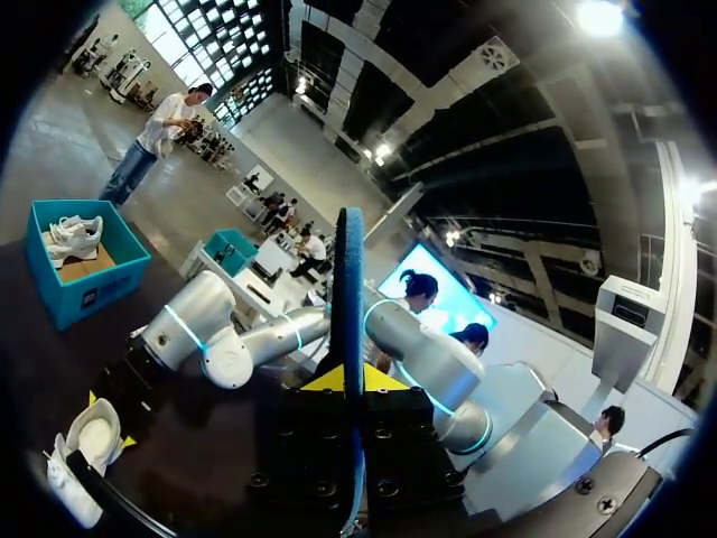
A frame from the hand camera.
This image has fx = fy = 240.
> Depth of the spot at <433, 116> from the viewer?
435.2 centimetres
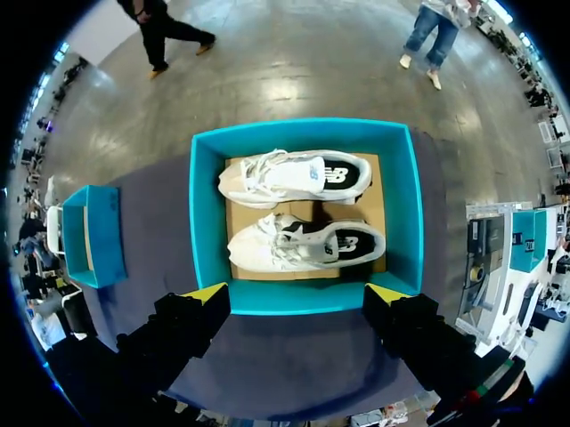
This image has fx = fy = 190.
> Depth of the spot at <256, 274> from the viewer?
39.7 centimetres
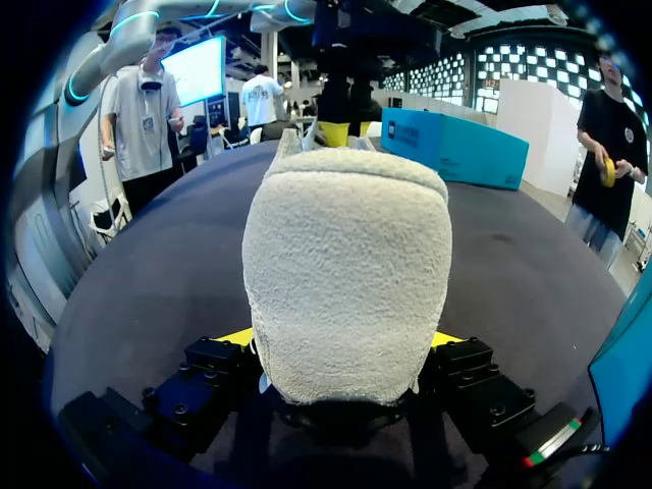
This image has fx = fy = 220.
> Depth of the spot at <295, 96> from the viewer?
444.3 centimetres
